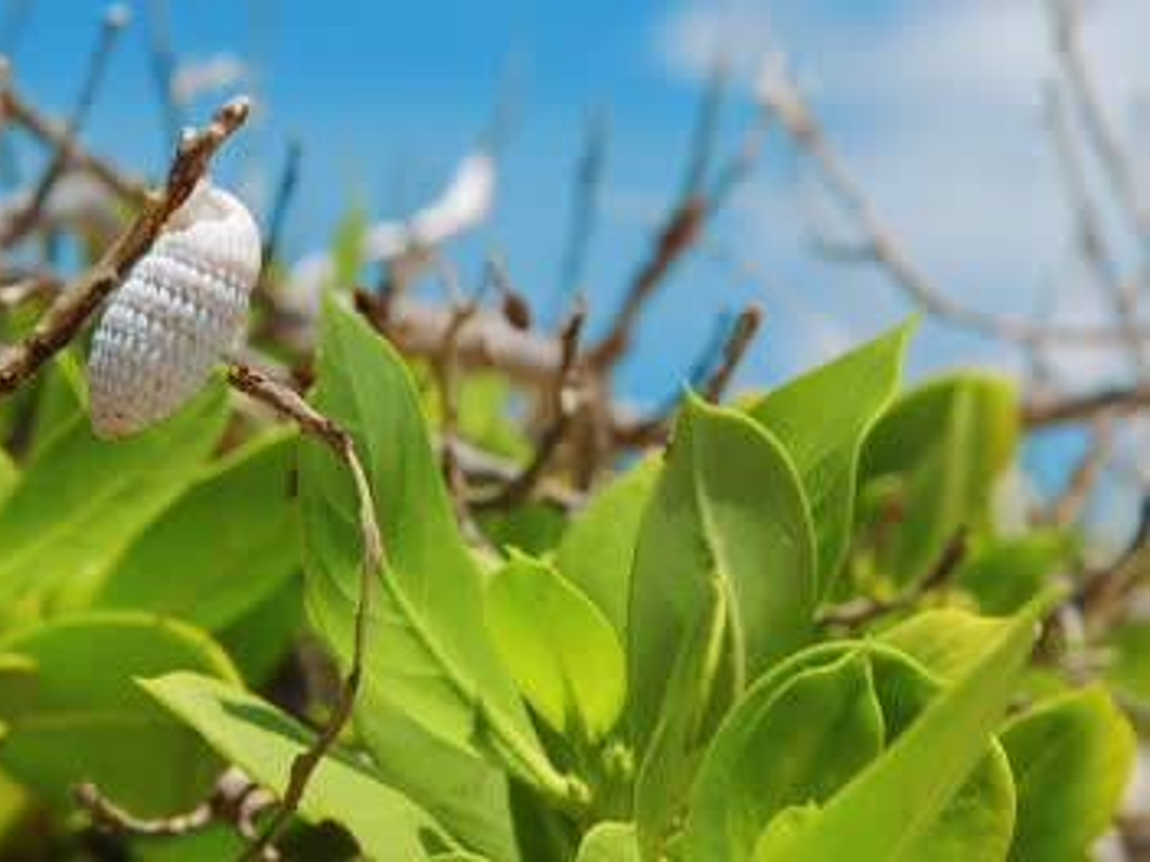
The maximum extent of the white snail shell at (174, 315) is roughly 0.030 metres.
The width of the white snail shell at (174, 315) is 0.014 metres.
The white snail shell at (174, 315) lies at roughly 0.345 metres from the camera.
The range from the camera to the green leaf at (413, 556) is 0.366 metres.
